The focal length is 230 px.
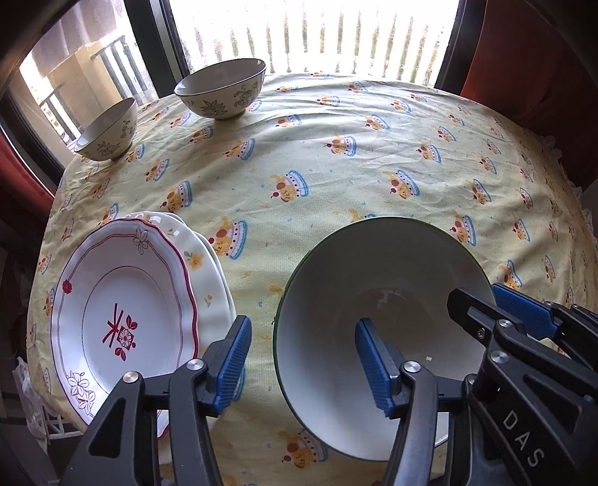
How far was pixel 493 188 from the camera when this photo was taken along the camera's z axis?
21.7cm

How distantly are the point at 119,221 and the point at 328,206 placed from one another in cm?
18.5

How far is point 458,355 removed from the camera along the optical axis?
0.363 ft

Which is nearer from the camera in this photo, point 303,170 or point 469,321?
point 469,321

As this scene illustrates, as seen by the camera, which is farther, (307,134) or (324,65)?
(324,65)

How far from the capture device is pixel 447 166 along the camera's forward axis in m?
0.229

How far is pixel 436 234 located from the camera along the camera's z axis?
11.6cm

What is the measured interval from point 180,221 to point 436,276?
0.607ft

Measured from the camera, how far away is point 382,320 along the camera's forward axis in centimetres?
13.8

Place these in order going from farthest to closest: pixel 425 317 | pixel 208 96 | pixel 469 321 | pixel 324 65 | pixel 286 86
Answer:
pixel 324 65 → pixel 286 86 → pixel 208 96 → pixel 425 317 → pixel 469 321

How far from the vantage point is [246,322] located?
11.1 centimetres

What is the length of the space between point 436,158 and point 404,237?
0.642 feet

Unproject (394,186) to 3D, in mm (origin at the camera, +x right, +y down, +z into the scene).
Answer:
(95, -76, 213)

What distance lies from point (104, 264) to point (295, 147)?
0.758 feet

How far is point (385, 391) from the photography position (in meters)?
0.068

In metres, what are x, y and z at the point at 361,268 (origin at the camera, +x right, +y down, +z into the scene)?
(0.036, 0.004, 0.132)

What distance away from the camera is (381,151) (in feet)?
0.766

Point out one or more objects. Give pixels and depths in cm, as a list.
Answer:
- desk (336, 180): 21.7 cm
- white bowl (381, 299): 13.9 cm
